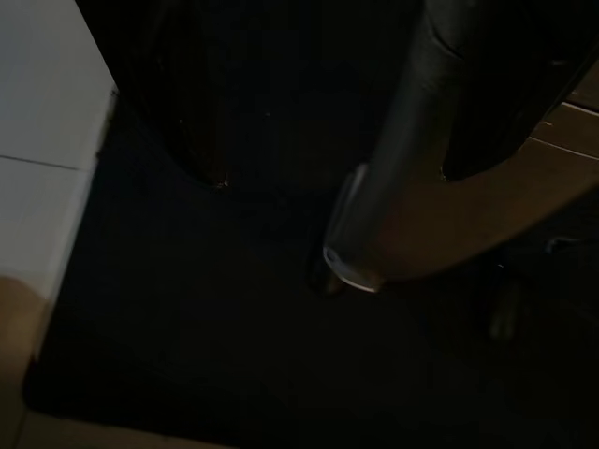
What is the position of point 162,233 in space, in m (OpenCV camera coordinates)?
(-0.230, 0.010, 0.633)

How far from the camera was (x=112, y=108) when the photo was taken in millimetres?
697

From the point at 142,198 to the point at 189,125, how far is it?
622 millimetres

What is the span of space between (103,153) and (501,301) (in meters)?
0.733

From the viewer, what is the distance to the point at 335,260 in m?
0.388

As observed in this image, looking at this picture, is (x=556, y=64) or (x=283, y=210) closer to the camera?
(x=556, y=64)

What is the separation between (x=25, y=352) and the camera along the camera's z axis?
0.583m

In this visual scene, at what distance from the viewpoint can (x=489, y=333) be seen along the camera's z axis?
595 mm

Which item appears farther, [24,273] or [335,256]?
[24,273]

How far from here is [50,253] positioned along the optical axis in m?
0.627

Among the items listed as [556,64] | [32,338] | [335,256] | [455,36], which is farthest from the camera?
[32,338]

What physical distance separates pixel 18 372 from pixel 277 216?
0.471 m

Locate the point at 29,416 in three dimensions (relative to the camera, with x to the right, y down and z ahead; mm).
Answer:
(-403, 285, 557)

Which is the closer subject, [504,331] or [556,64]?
[556,64]

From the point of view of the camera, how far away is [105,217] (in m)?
0.641

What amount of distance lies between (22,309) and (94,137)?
31.9cm

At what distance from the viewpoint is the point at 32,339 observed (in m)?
0.589

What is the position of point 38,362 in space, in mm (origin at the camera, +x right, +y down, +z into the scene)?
(-406, 212, 580)

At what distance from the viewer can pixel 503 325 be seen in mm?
597

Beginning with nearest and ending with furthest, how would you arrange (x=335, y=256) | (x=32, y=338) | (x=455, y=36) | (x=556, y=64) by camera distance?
(x=556, y=64) → (x=455, y=36) → (x=335, y=256) → (x=32, y=338)

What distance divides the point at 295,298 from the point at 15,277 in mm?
466

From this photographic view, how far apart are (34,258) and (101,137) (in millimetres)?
240

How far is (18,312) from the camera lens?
60.0 cm
